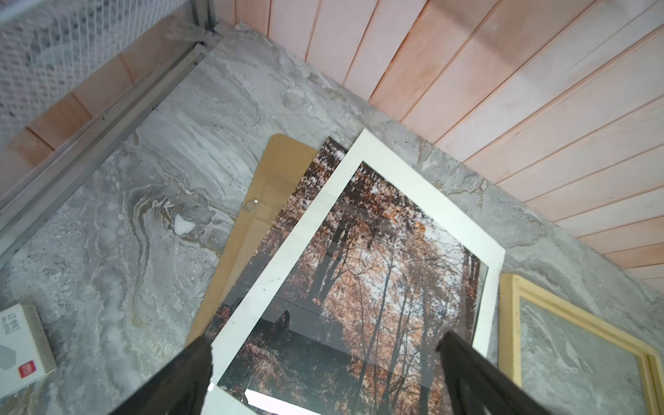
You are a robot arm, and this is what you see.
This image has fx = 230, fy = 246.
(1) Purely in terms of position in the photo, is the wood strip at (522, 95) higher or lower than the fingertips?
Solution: Higher.
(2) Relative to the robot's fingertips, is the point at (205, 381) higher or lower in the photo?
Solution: Lower.
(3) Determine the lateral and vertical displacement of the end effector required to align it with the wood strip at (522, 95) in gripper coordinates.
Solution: 10.7 inches right, 3.2 inches up.
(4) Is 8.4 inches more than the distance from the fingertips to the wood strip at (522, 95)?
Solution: No.
